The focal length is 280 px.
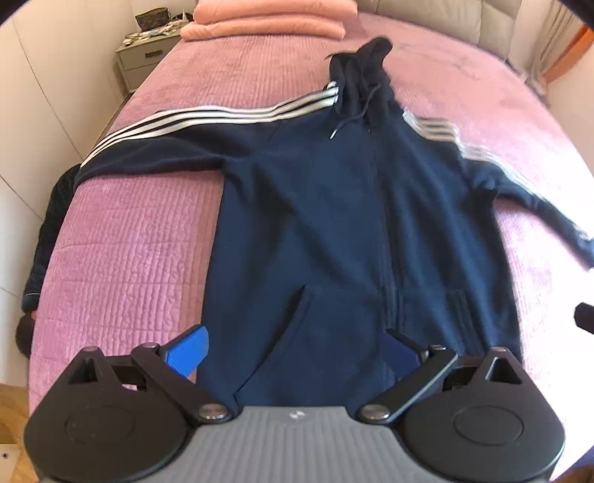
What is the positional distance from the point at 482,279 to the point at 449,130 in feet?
1.12

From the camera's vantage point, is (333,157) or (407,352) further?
(333,157)

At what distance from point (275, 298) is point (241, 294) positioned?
4.4 centimetres

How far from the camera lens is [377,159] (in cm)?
45.4

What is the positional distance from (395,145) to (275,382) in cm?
44.9

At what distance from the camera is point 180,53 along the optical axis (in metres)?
0.67

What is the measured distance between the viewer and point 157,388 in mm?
68

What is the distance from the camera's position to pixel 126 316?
322mm

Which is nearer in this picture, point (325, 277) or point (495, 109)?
point (325, 277)

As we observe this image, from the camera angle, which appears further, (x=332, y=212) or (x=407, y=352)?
(x=332, y=212)

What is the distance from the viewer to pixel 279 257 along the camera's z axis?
367mm

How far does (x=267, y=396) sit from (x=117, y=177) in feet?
1.52

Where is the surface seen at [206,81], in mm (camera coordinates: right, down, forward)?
(-229, -458, 575)

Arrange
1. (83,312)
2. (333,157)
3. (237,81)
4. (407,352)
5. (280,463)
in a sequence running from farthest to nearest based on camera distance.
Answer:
1. (237,81)
2. (333,157)
3. (83,312)
4. (407,352)
5. (280,463)

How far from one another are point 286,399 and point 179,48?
3.492 feet

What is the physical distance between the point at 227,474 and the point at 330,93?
1.886 ft

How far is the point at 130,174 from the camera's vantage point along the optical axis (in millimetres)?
431

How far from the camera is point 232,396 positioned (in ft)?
0.94

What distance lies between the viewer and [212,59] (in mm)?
637

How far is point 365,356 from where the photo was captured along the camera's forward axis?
1.016ft

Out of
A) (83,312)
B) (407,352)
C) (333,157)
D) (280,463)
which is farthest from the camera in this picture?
(333,157)

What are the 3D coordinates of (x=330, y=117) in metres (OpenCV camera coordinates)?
(0.070, -0.274, 0.481)

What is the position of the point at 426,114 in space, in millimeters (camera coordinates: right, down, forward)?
(323, -354, 553)
